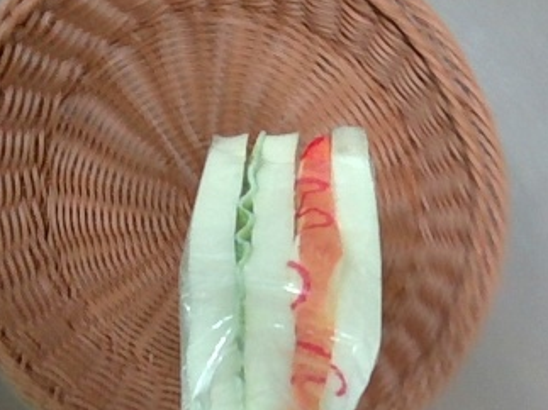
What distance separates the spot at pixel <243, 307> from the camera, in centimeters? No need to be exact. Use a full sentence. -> The camera is separated from the spot at pixel <243, 307> by 16 centimeters.
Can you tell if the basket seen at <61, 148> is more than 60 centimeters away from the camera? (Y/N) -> N
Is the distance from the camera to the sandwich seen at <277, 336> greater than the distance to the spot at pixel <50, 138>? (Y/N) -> N
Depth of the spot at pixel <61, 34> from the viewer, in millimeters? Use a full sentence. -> The spot at pixel <61, 34> appears at a camera distance of 356 millimeters.
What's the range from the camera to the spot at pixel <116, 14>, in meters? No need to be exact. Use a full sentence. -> The z-distance from the camera to the spot at pixel <116, 14> is 0.36 meters.
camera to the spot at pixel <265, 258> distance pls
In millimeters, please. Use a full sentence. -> Looking through the camera, the spot at pixel <265, 258> is about 168 millimeters away.
